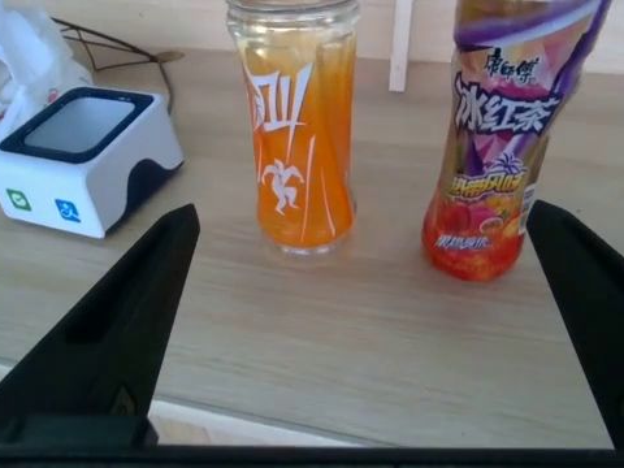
Between the white scanner box at [74, 169] and the image centre, which has the smaller pixel x-coordinate, the object or the centre?
Options: the object | the centre
-> the object
Which image half, left or right, should the arm drop a lid in so it is on the other side from the white scanner box at [74, 169]?
Options: right | left
-> right
